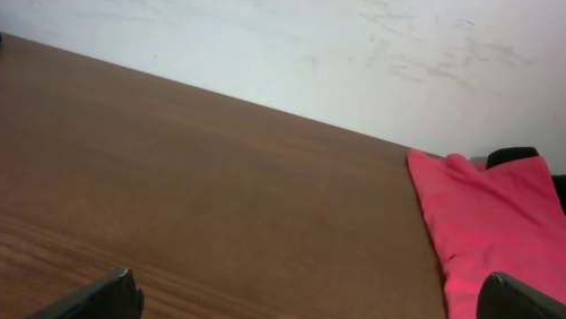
From the wrist camera view, is the fabric located at (501, 229) on the gripper's left side? Write 1 for yes and 0 for no.
0
Determine the axial distance between the fingertips and the fabric located at (501, 229).
29.4 centimetres
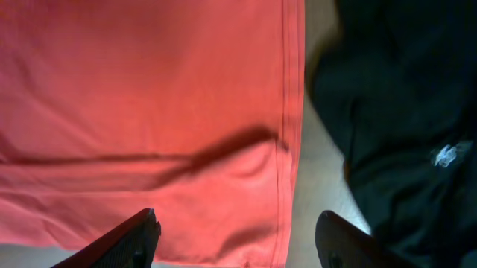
From the wrist camera view, is the fabric located at (151, 85) on the gripper's left side? Write 1 for yes and 0 for no.
1
Determine the axial distance between the fingertips and the fabric located at (151, 85).
19.9 centimetres
